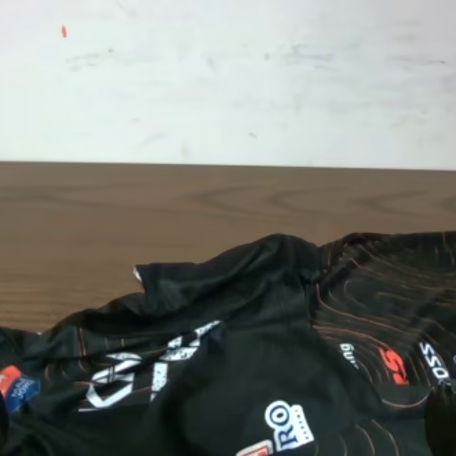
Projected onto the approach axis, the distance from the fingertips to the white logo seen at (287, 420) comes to 0.13 m.
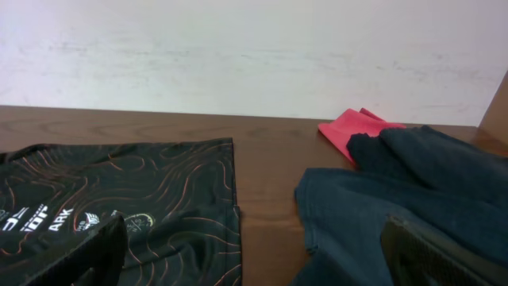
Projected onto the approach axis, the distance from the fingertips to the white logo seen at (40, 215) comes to 0.18 m.
